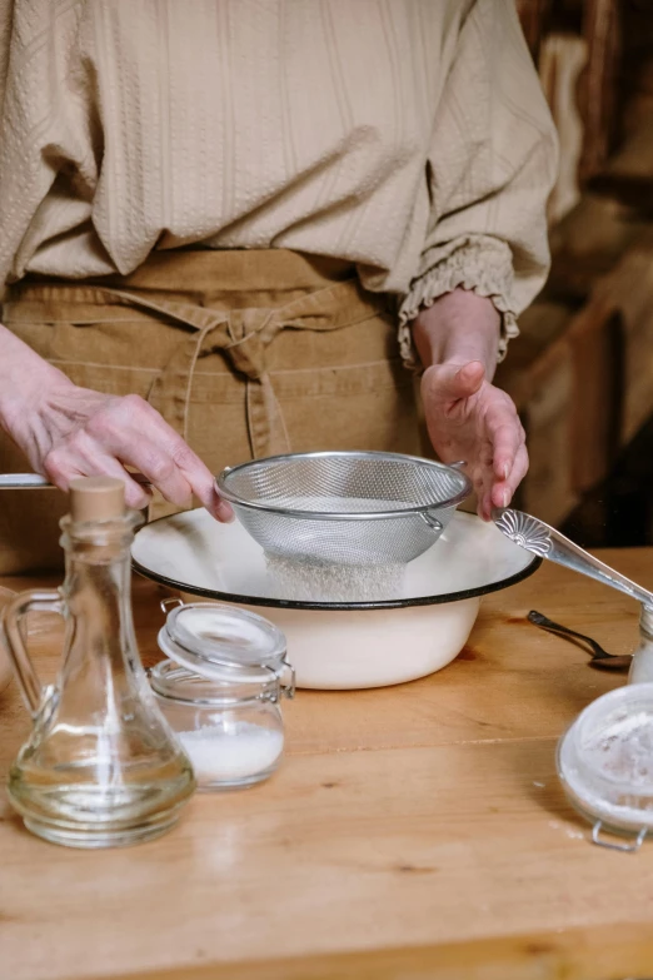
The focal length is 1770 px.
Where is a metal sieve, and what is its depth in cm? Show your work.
Pixel: (345, 505)
Edge pixels: (220, 492), (463, 500)
Size in the image = √((463 − 220)² + (500 − 492)²) = 243 px
Physical size ≈ 19.3 cm
Distance = focal length × physical size ÷ size in the image = 1770 × 19.3 ÷ 243 = 140.6 cm
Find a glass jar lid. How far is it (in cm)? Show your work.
Pixel: (223, 641)
Edge pixels: (163, 627), (284, 657)
Size in the image = √((284 − 163)² + (657 − 627)²) = 125 px
Physical size ≈ 8.0 cm
Distance = focal length × physical size ÷ size in the image = 1770 × 8.0 ÷ 125 = 113.3 cm
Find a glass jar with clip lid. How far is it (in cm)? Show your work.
Pixel: (224, 691)
Edge pixels: (204, 603), (244, 786)
Size in the image = √((244 − 204)² + (786 − 603)²) = 187 px
Physical size ≈ 12.1 cm
Distance = focal length × physical size ÷ size in the image = 1770 × 12.1 ÷ 187 = 114.5 cm
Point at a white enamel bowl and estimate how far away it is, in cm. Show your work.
Pixel: (342, 626)
Edge pixels: (135, 566), (529, 573)
Size in the image = √((529 − 135)² + (573 − 566)²) = 394 px
Physical size ≈ 29.2 cm
Distance = focal length × physical size ÷ size in the image = 1770 × 29.2 ÷ 394 = 131.2 cm
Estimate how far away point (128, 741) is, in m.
1.076
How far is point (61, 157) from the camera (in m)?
1.584
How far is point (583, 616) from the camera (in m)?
1.462
